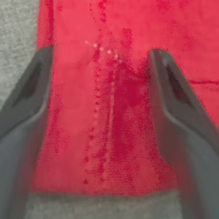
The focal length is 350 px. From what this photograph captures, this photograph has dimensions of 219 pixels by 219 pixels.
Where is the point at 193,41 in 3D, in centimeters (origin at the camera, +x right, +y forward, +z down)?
(2.6, 10.7, -2.1)

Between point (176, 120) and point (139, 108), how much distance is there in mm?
21

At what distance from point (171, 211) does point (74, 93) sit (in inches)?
1.58

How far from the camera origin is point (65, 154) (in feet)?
0.317

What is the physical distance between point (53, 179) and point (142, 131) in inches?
1.08

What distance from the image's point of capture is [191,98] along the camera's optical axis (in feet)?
0.287

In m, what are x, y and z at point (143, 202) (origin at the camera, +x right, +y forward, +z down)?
(0.009, 0.099, 0.024)

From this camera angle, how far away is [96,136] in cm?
9.8

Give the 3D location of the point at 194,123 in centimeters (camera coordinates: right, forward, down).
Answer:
(1.9, 8.2, 0.3)

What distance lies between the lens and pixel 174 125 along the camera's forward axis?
8.2 cm

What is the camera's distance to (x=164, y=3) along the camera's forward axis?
11.0 cm

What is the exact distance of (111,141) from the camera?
0.326 ft

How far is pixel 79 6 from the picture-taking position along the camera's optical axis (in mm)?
107

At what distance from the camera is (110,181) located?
98 mm

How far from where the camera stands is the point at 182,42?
107 millimetres
